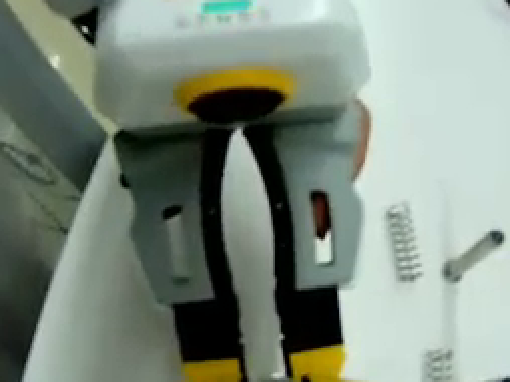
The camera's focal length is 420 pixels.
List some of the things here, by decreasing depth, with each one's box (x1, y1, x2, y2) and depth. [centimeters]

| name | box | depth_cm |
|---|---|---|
| metal spring | [386, 203, 422, 281] | 27.6 |
| metal pin | [442, 229, 504, 283] | 25.3 |

